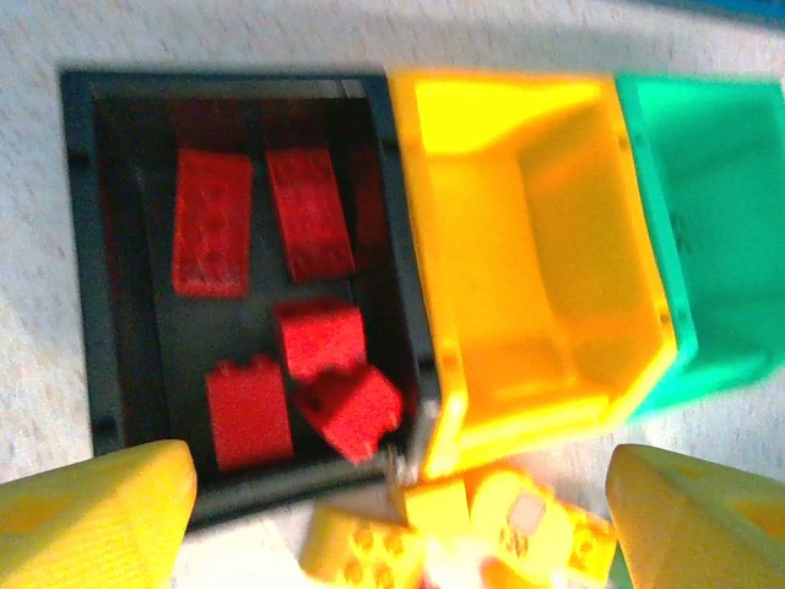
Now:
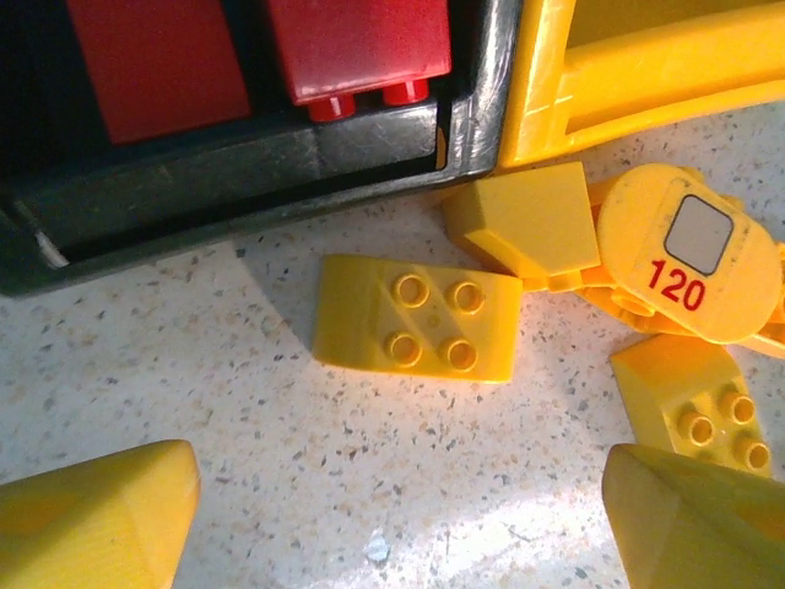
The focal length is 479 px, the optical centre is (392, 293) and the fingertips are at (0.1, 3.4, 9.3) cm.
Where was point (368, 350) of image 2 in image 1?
[334, 572]
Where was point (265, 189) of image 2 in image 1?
[296, 491]
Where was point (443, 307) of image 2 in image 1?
[382, 552]
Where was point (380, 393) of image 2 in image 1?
out of view
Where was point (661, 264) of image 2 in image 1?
[504, 531]
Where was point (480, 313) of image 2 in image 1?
[401, 557]
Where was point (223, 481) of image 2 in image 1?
out of view
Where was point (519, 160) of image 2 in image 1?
[431, 478]
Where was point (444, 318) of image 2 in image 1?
[381, 558]
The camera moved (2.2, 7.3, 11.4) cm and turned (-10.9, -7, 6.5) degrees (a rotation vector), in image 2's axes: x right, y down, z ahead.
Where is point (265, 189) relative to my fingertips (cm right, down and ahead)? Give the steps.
Same point in image 1: (296, 491)
Lens distortion: small
Corrected for the turn = (296, 491) rotated by (10.9, 7, -6.5) degrees = (376, 395)
Parallax in y = 395 - 189 = 206 px
Pixels from centre = 395 - 293 = 102 px
Depth = (focal length * move down - pixels from centre * move ahead) / parallax = (479 * 7.3 - 102 * 11.4) / 206 = (3496.7 - 1162.8) / 206 = 2333.9 / 206 = 11.3 cm
Right of the camera = (x - centre x) * depth / focal length = (265 - 392) * 11.3 / 479 = -3.0 cm
Down from the camera = (y - centre y) * depth / focal length = (189 - 293) * 11.3 / 479 = -2.5 cm
From the fingertips = (right, down, depth) - fingertips = (-3.0, -2.5, 11.3) - (0.1, 3.4, 9.3) = (-3.1, -5.9, 2.0) cm
Between the fingers? no
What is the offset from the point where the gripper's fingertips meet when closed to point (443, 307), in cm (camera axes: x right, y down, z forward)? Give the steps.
Same point in image 1: (382, 552)
Lens distortion: small
Corrected for the turn = (382, 552) rotated by (10.9, 7, -6.5) degrees = (462, 442)
Parallax in y = 442 - 307 = 135 px
Pixels from centre = 442 - 293 = 149 px
Depth = (focal length * move down - pixels from centre * move ahead) / parallax = (479 * 7.3 - 149 * 11.4) / 135 = (3496.7 - 1698.6) / 135 = 1798.1 / 135 = 13.3 cm
Right of the camera = (x - centre x) * depth / focal length = (443 - 392) * 13.3 / 479 = 1.4 cm
Down from the camera = (y - centre y) * depth / focal length = (307 - 293) * 13.3 / 479 = 0.4 cm
From the fingertips = (right, down, depth) - fingertips = (1.4, 0.4, 13.3) - (0.1, 3.4, 9.3) = (1.3, -3.0, 4.0) cm
Between the fingers? no
